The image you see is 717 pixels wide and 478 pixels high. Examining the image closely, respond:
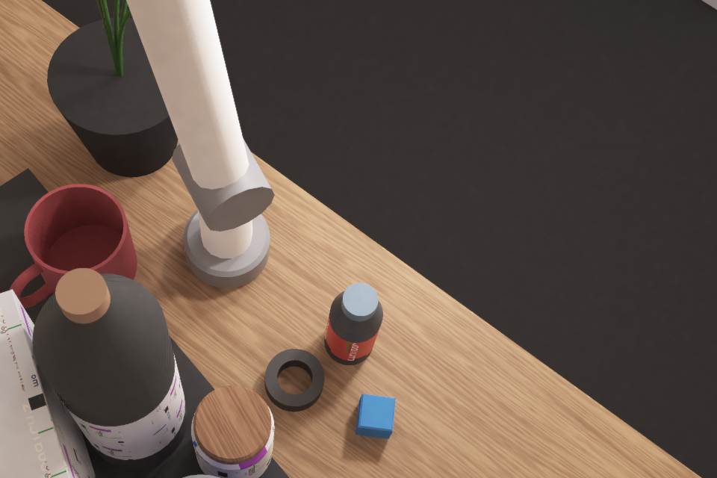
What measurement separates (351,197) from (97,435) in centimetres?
121.7

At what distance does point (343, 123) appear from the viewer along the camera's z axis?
1987 mm

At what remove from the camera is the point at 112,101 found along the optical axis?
0.863 meters

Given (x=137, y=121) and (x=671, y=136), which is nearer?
(x=137, y=121)

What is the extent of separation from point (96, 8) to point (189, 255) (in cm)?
131.5

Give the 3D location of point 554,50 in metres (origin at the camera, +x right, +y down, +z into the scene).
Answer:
(0.429, -0.413, 2.117)

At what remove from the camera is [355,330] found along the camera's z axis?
825mm

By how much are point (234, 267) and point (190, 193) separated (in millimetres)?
124

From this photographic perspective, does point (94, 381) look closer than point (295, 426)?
Yes

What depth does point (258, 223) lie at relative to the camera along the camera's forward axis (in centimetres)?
91.4

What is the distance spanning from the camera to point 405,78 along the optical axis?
2049mm

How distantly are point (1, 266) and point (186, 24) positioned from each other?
443mm

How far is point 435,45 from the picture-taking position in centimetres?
209.1

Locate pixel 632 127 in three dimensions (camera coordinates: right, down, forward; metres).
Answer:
(0.581, -0.237, 2.053)

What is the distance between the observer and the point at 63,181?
0.952 m

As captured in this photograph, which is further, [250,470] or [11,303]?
[250,470]

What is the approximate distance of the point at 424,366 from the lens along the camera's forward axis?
2.980 ft

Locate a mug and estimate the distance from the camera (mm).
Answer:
(75, 238), 921 mm
